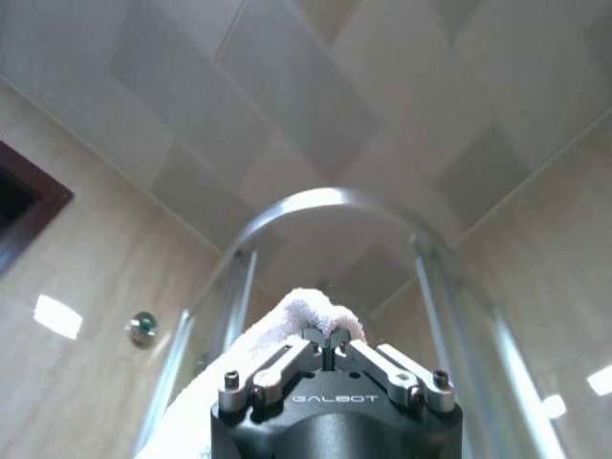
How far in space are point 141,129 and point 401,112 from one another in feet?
3.472

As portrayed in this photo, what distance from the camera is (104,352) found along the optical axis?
1.019 meters

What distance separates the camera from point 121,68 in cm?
116.5

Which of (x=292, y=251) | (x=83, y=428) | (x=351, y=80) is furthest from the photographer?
(x=292, y=251)

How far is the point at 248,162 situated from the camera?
1.338m

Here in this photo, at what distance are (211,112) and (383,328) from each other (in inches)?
44.59

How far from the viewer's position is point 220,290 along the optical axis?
1.124 m

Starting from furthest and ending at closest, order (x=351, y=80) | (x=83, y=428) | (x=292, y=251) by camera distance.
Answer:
(x=292, y=251) > (x=351, y=80) > (x=83, y=428)

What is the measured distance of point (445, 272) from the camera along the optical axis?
984 millimetres

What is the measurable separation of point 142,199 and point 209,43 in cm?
61.9

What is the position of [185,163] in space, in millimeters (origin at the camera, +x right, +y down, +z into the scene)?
(-532, -233, 1343)

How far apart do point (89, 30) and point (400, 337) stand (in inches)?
62.17

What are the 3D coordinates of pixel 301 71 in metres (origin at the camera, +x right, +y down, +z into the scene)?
(-0.027, -0.461, 1.166)

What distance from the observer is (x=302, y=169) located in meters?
1.353

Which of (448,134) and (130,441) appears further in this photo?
(448,134)

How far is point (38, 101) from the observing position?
1.229 metres

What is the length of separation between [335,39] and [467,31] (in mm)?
463

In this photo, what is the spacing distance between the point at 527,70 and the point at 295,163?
914 mm

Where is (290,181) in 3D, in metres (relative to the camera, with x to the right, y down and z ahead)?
(-0.083, -0.179, 1.380)

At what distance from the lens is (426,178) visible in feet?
4.454

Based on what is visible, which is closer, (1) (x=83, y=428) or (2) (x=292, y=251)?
(1) (x=83, y=428)

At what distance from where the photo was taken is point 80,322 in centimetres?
101.2
